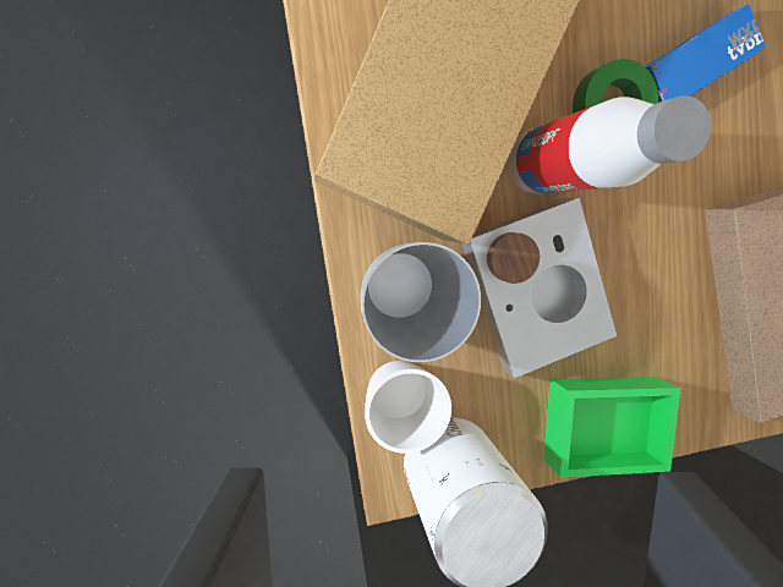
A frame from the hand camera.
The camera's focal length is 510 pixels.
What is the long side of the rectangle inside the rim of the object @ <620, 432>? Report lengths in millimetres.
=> 86
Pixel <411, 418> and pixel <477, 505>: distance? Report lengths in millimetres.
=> 104
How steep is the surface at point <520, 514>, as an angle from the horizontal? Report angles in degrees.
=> 0
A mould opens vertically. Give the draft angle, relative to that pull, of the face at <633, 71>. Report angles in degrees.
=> 90
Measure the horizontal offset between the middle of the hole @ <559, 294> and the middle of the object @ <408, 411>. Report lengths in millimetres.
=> 144
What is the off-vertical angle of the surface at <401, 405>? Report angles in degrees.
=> 90
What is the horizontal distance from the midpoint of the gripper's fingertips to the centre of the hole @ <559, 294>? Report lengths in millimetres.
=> 165
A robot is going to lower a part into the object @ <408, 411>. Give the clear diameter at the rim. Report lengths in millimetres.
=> 57
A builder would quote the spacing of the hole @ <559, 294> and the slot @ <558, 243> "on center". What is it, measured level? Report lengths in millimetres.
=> 39
